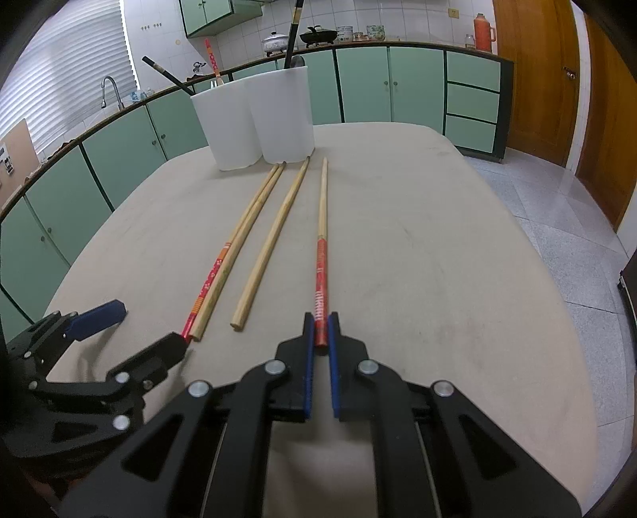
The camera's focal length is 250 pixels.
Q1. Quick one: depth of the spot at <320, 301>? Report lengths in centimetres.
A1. 13.7

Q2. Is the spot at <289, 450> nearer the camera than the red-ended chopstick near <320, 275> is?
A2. yes

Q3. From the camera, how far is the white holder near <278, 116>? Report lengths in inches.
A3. 9.8

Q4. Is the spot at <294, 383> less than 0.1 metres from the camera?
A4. yes

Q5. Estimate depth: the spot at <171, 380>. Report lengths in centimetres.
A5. 11.3

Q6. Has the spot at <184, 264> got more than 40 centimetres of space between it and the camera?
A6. no

